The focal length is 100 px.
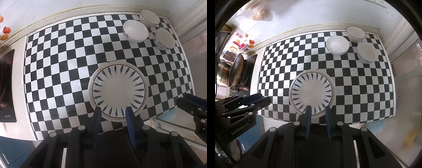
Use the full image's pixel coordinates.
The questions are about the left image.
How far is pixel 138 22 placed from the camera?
1.139ft

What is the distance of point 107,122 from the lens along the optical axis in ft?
1.130

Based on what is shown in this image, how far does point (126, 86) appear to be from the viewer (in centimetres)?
32.5

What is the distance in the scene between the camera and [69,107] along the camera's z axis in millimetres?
343

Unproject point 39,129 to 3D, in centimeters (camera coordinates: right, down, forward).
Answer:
(-28.3, 19.2, 32.0)

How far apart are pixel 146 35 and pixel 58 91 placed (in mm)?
420

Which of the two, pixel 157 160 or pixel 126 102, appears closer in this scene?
pixel 157 160

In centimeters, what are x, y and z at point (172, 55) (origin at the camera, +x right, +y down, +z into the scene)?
(36.0, -15.3, 40.3)

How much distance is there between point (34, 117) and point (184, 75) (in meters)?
0.762

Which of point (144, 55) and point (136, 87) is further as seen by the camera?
point (144, 55)

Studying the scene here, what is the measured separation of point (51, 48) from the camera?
367mm

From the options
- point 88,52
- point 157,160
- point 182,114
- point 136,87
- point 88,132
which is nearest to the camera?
point 157,160

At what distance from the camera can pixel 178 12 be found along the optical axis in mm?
346

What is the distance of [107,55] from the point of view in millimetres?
377

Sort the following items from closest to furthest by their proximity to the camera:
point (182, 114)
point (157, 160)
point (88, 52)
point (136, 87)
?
1. point (157, 160)
2. point (136, 87)
3. point (88, 52)
4. point (182, 114)

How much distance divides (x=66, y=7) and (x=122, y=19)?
11.20 inches

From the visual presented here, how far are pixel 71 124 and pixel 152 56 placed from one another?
447 millimetres

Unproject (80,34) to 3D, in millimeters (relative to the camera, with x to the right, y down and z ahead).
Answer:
(-106, -217, 381)

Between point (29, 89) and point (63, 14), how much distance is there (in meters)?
0.382

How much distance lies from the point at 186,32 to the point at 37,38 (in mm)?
869

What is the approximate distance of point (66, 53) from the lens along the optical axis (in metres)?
0.368

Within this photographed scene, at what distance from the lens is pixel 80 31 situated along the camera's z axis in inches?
15.11

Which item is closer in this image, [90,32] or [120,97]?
[120,97]
